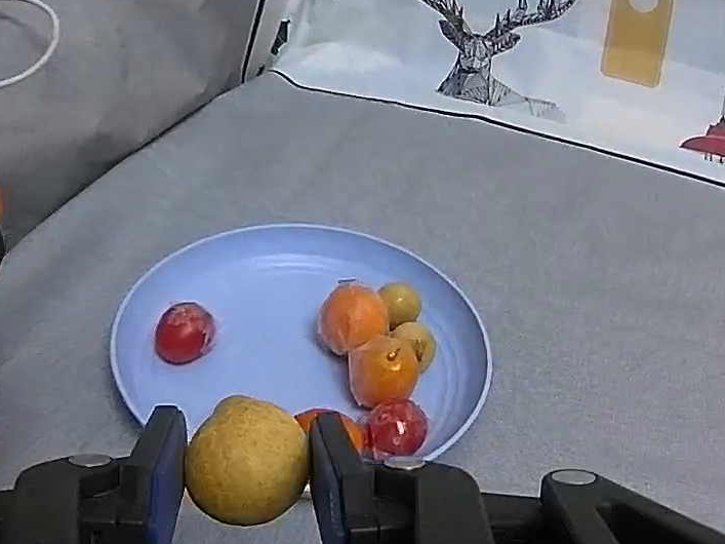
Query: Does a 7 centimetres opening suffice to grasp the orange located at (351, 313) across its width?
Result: yes
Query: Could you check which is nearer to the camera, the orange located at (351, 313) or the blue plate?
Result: the orange
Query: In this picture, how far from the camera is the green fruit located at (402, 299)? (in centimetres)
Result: 42.1 centimetres
